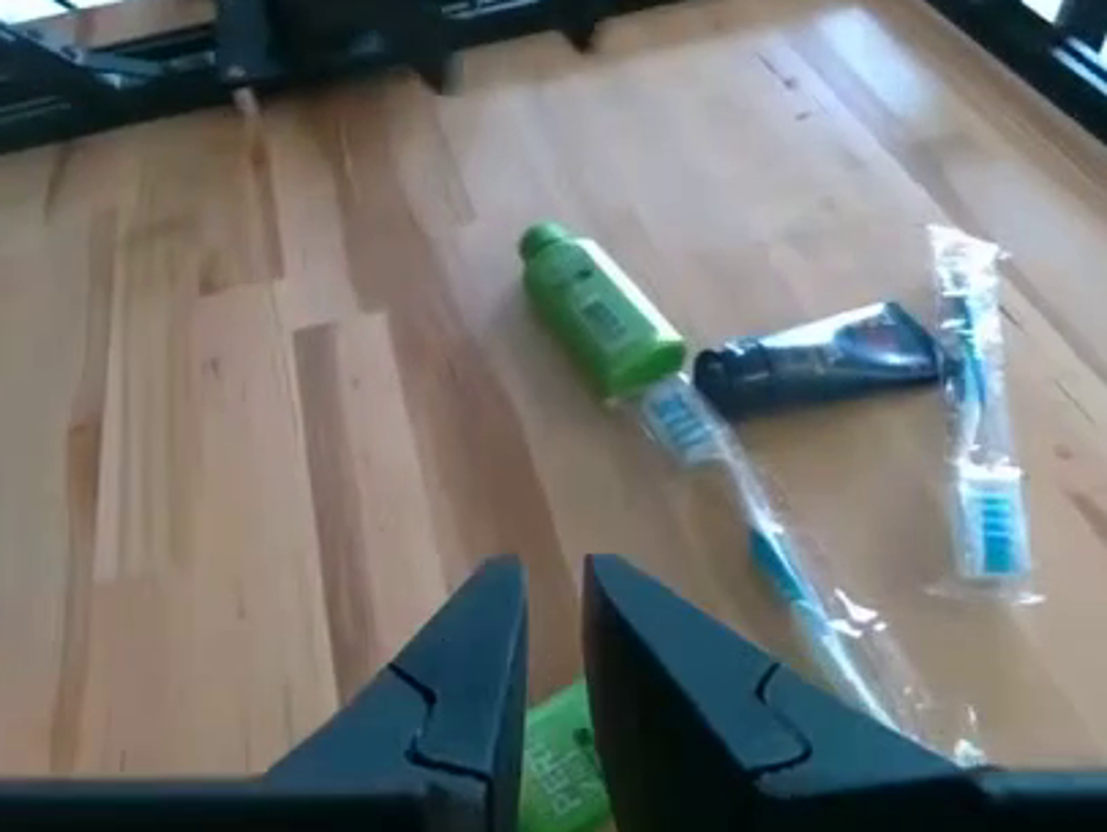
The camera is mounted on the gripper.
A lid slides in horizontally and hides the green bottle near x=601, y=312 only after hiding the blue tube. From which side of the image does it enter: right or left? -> Right
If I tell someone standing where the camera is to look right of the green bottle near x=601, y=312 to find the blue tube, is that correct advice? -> Yes
